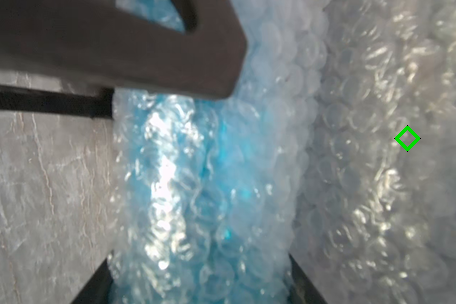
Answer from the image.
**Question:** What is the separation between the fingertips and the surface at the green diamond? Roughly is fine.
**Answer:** ~9 centimetres.

